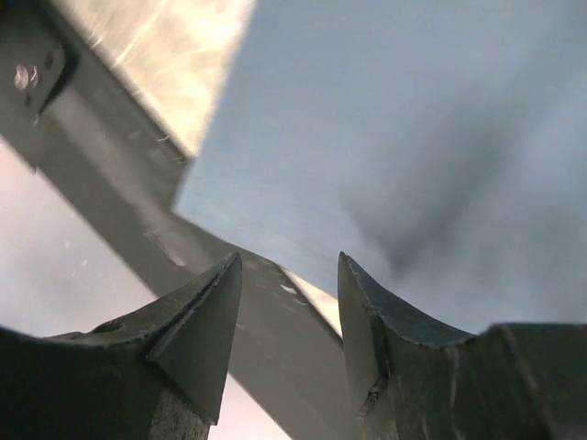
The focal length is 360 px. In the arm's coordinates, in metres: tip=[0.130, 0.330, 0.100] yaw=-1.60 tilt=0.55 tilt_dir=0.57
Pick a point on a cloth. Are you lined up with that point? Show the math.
Cloth: pixel (404, 135)
Spot straight below the gripper: (339, 193)
Gap right in the picture ≈ 0.036 m
Gap up in the picture ≈ 0.038 m
Picture right, in the arm's axes = (cos(yaw), sin(yaw)) = (cos(-1.60), sin(-1.60)) = (-0.029, -1.000)
Picture up, in the arm's axes = (-sin(yaw), cos(yaw)) = (1.000, -0.029)
Move = gap right × picture right + gap up × picture up = 0.036 × (-0.029, -1.000) + 0.038 × (1.000, -0.029) = (0.037, -0.037) m
Goal = tip + move = (0.130, 0.330) + (0.037, -0.037) = (0.167, 0.293) m
Length of the move = √(0.037² + (-0.037)²) = 0.052 m
Lined up (within 0.02 m)? 0.052 ≥ 0.02, so no
